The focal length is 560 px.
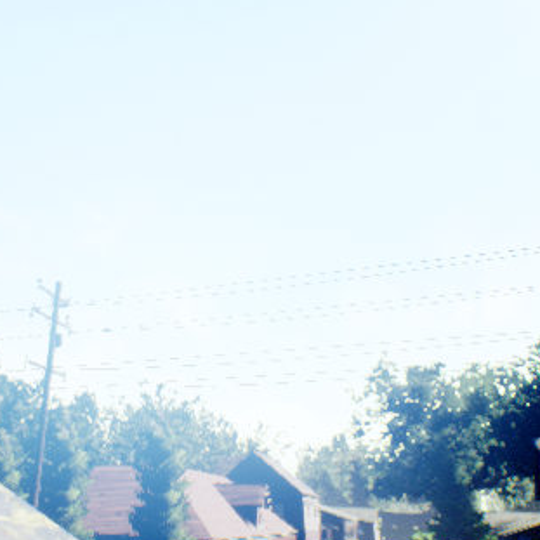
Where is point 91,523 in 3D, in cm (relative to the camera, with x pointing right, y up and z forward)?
(-1160, -1613, 3396)

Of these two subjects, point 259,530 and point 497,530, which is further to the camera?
point 497,530

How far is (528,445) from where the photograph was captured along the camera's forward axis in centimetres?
6527

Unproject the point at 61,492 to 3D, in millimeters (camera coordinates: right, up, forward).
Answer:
(-12506, -13189, 31234)

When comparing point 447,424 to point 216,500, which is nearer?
point 216,500

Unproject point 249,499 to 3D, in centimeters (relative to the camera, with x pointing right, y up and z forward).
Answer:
(-216, -1757, 4351)

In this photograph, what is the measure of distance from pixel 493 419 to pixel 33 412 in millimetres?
51237

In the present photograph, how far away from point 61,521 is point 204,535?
8.30 metres

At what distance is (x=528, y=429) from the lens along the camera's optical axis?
203 feet

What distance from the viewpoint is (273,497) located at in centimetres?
6189

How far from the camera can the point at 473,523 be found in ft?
285

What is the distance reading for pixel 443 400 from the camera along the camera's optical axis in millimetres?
84894

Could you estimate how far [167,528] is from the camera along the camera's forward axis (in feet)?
98.8

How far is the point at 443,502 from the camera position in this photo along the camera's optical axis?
287 ft

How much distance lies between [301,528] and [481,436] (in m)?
26.7

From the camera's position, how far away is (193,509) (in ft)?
113

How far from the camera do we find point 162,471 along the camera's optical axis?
30.7m

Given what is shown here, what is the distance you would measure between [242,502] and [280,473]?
19.8m

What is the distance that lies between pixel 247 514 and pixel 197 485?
16.9 ft

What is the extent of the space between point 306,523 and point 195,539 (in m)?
35.1
